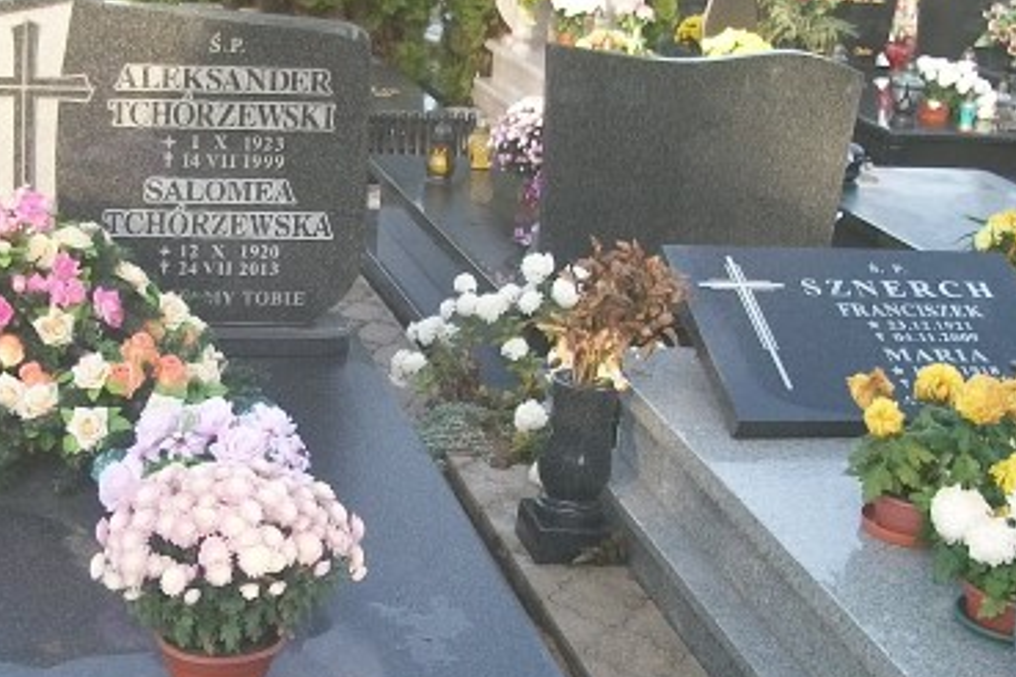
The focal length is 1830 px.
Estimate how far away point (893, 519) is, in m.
3.02
